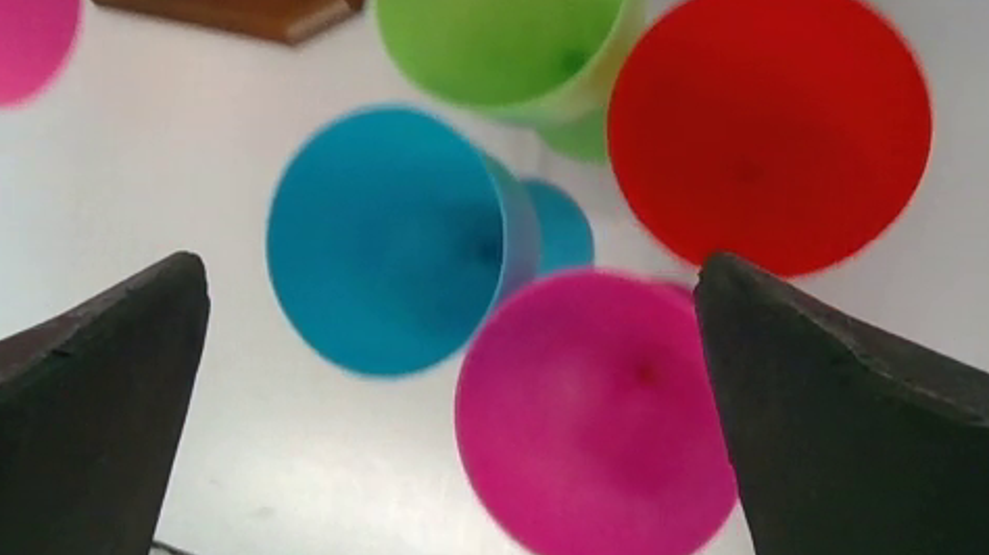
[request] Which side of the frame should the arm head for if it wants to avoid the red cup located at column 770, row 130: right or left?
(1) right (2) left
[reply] 2
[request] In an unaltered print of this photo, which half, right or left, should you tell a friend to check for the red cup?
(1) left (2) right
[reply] 2
